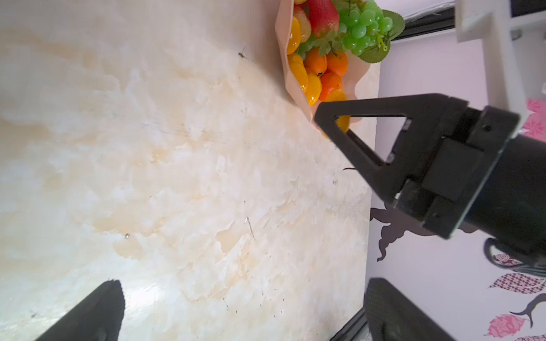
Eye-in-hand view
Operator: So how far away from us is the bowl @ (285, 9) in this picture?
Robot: around 254 mm
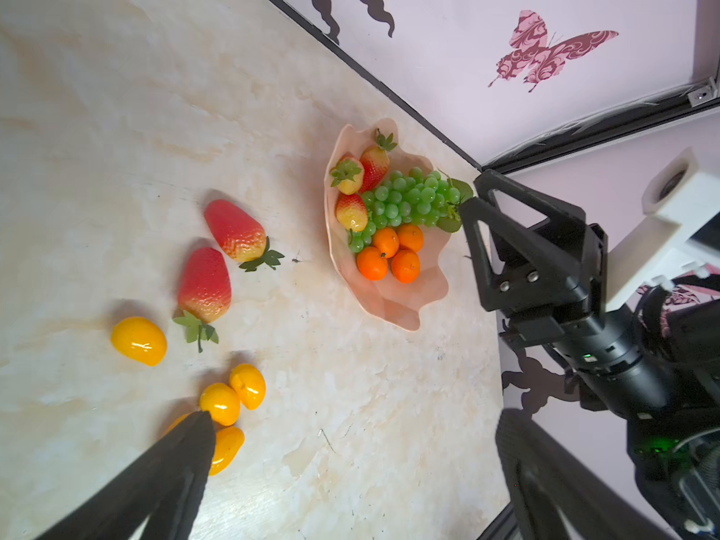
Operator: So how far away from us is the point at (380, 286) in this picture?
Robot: around 410 mm
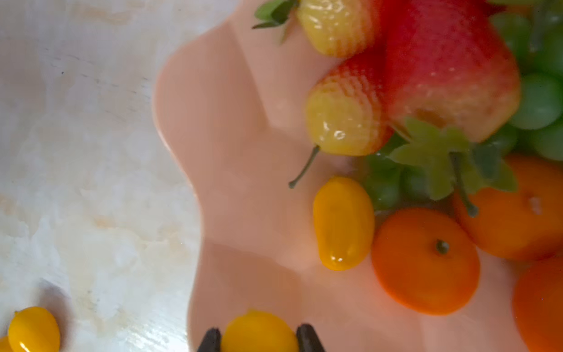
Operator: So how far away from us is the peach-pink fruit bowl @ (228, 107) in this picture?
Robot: around 135 mm
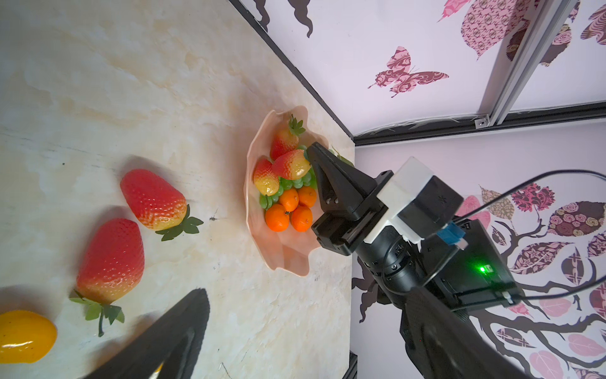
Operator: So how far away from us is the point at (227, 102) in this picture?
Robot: around 296 mm
